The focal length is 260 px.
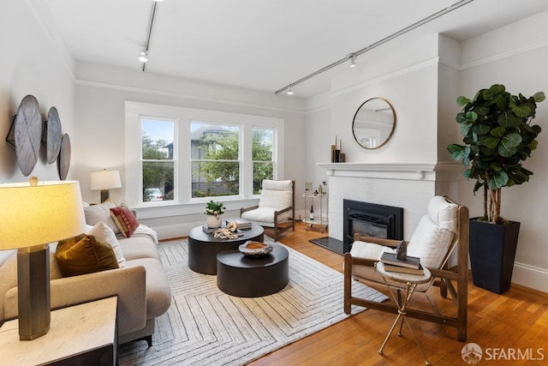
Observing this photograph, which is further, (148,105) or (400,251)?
(148,105)

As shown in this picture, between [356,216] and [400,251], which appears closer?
[400,251]

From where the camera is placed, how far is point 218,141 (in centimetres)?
518

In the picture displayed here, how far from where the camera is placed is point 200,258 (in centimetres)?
314

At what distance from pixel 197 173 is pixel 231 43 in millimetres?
2459

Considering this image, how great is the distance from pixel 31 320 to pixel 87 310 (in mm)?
251

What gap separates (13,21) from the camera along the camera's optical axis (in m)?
1.88

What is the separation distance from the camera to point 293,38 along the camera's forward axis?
321 cm

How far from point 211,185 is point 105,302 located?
12.1ft

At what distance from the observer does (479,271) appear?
2797mm

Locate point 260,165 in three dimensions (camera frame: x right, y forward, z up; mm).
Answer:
(-286, 5664, 369)

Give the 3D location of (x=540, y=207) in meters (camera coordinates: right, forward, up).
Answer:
(2.75, 2.71, -0.25)

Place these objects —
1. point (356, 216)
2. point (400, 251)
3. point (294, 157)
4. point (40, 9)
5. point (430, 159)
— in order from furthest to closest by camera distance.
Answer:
point (294, 157) → point (356, 216) → point (430, 159) → point (40, 9) → point (400, 251)

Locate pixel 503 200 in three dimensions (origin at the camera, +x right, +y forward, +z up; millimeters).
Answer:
(2583, 2965, -193)

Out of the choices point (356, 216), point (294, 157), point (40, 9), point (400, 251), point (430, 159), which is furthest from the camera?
point (294, 157)

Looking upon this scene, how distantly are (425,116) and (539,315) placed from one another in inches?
86.7

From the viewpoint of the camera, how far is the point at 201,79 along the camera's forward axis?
4707 millimetres

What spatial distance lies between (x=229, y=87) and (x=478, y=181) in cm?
422

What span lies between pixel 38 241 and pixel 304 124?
215 inches

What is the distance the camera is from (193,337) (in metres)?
2.00

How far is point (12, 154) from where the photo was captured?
76.2 inches

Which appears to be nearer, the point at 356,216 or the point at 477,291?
the point at 477,291

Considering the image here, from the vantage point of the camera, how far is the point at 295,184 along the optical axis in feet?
19.8
